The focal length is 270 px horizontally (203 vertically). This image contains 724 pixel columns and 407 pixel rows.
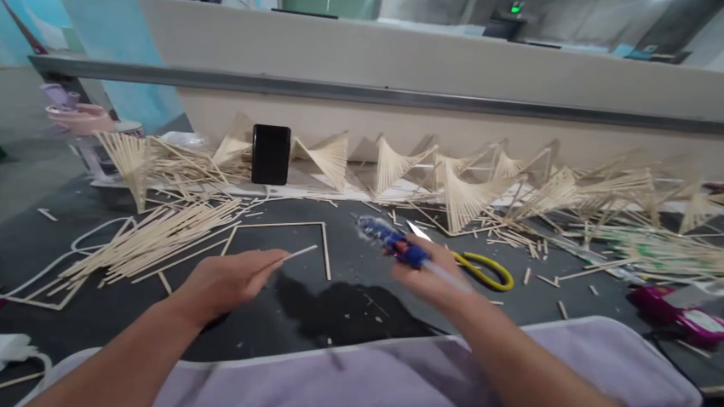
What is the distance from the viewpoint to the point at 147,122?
1.82m

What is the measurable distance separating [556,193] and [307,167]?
58.6cm

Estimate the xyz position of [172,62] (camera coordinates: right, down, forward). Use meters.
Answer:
(-0.358, -0.352, 0.483)

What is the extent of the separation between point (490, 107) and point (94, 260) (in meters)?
0.85

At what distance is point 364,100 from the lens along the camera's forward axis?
24.10 inches

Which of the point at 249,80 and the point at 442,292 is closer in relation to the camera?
the point at 442,292

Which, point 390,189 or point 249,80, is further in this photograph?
point 390,189

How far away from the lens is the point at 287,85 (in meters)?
0.55

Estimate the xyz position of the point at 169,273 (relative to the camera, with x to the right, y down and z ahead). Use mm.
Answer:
(-280, 135, 368)

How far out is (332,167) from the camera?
612 millimetres

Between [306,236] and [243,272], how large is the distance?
201mm

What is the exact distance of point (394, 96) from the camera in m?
0.61

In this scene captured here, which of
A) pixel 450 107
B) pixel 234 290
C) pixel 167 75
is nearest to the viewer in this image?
pixel 234 290

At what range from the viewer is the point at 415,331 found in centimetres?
35.4

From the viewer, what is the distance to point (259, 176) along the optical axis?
0.56 metres

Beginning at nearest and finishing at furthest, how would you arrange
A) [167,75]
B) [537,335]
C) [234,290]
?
[234,290] < [537,335] < [167,75]

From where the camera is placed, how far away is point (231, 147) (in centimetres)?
58.4

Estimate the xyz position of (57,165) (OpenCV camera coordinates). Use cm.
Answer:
(-201.3, -33.2, 162.2)

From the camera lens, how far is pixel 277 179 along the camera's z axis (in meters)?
0.57

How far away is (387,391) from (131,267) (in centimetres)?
38.9

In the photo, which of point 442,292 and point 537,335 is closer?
point 442,292

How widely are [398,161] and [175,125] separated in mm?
867

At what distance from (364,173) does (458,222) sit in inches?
11.86
